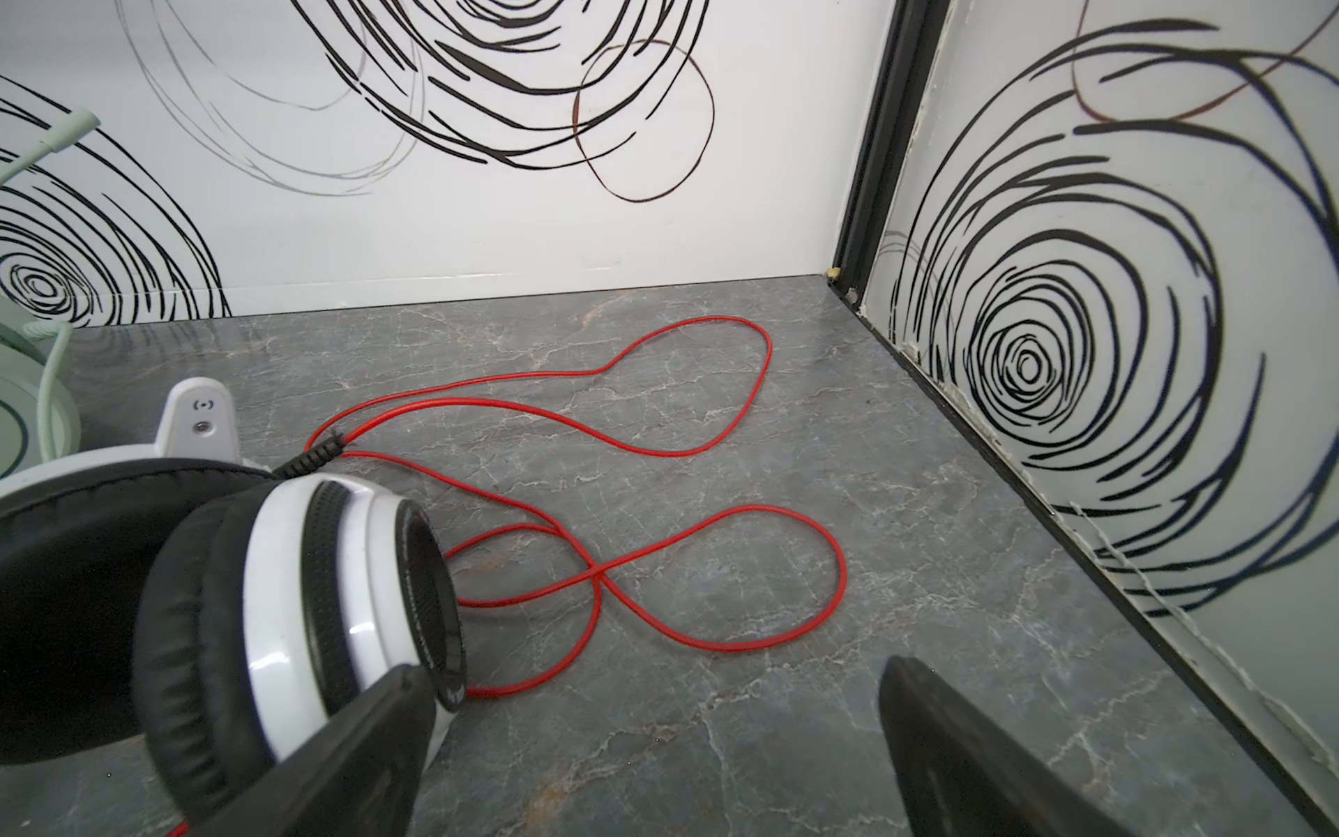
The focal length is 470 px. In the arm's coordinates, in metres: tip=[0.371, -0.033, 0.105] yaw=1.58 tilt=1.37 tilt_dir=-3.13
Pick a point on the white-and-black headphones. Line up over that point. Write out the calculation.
White-and-black headphones: pixel (216, 594)
Where the gripper would land: (659, 826)
Error right in the picture ~ -0.101 m
Error up in the picture ~ 0.020 m
Picture right, in the arm's axes = (cos(yaw), sin(yaw)) = (cos(1.58), sin(1.58)) = (-0.009, 1.000)
Picture up, in the arm's axes = (-sin(yaw), cos(yaw)) = (-1.000, -0.009)
Move = error right * picture right + error up * picture up = -0.101 * (-0.009, 1.000) + 0.020 * (-1.000, -0.009) = (-0.019, -0.101) m
Target = tip + move = (0.371, -0.033) + (-0.019, -0.101) = (0.352, -0.134) m
Length of the move = sqrt((-0.019)**2 + (-0.101)**2) = 0.103 m
Lined up already (within 0.02 m)? 0.103 >= 0.02, so no
